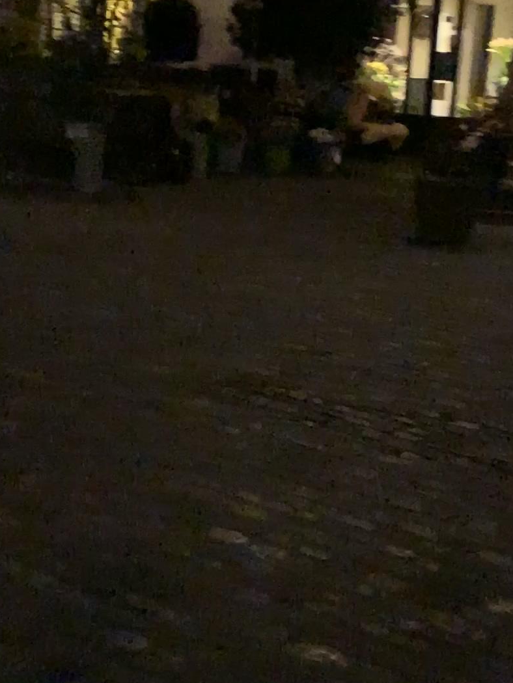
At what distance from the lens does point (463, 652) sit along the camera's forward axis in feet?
7.69

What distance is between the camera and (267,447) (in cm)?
345

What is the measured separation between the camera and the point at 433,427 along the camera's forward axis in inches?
147

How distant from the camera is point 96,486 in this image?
3054mm

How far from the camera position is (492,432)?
3.74 m

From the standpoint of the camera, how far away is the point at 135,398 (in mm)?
3771

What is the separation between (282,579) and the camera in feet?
8.62

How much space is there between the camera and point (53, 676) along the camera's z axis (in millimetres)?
2151

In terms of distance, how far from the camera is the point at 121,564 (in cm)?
263
